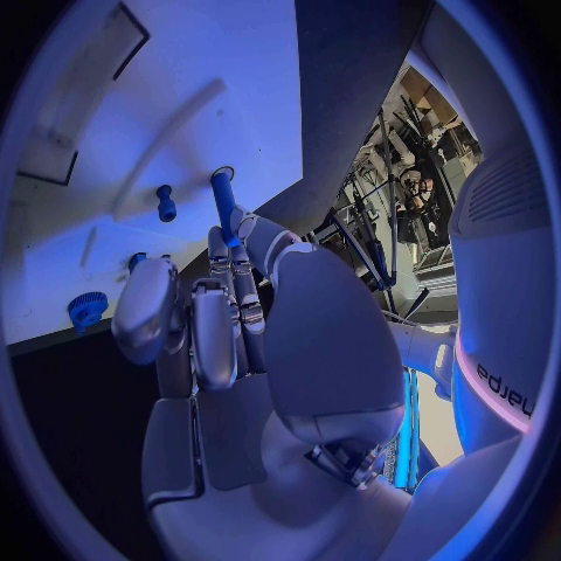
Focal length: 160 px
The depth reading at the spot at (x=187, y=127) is 70 millimetres.
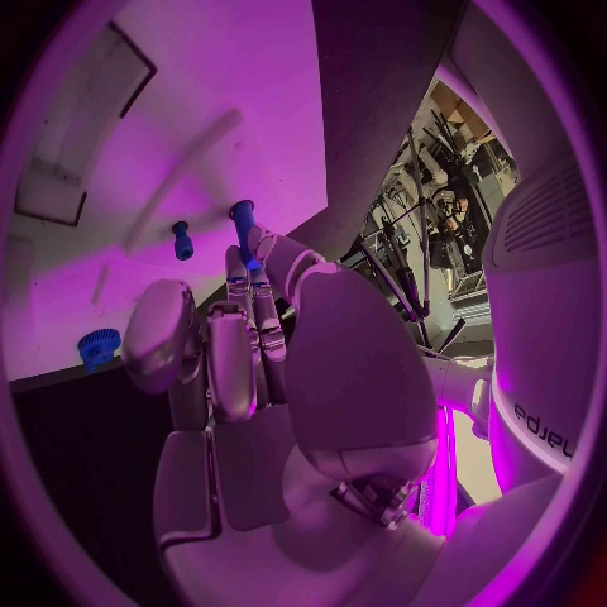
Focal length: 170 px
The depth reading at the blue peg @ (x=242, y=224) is 119 millimetres.
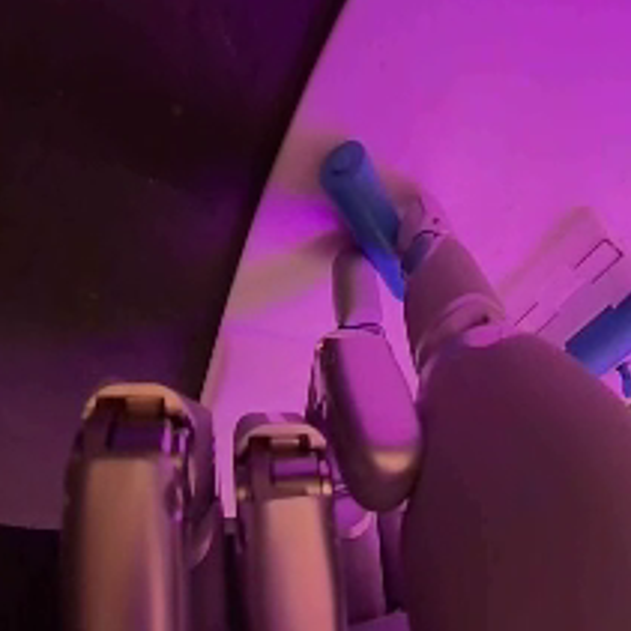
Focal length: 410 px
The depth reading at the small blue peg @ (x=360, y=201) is 116 millimetres.
